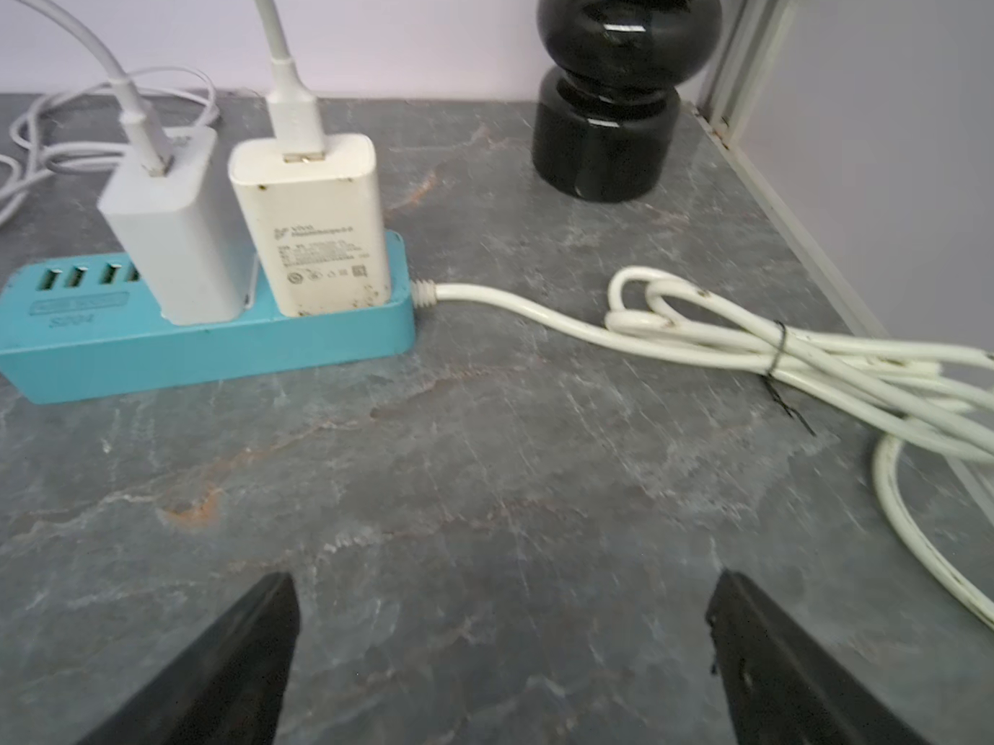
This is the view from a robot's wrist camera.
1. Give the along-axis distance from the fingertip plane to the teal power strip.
about 10.0 centimeters
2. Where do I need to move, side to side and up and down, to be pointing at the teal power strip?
left: 16.2 centimeters, up: 0.4 centimeters
